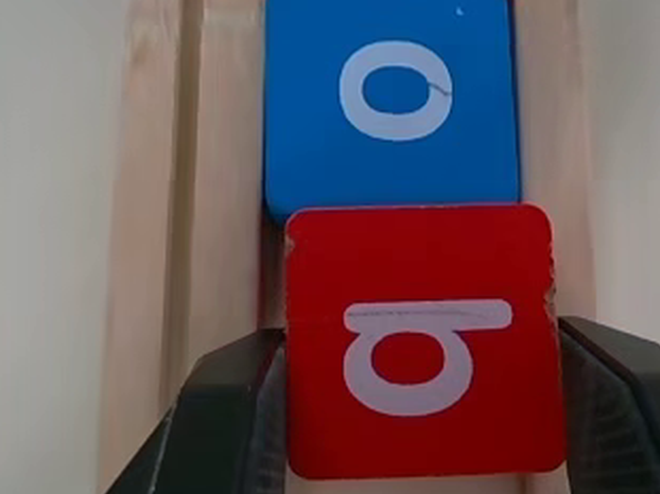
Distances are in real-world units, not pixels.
- Based on this photo, what's the distance between the spot at pixel (x=654, y=473) and the spot at pixel (x=317, y=312)? Say it as you would aloud.
- Four centimetres.
- distance the spot at pixel (x=230, y=336) and the spot at pixel (x=542, y=242)
Say it as you would aloud.
- Four centimetres.
- What depth does the camera see the spot at pixel (x=591, y=454) at? Say it as you would aloud.
- Eight centimetres.
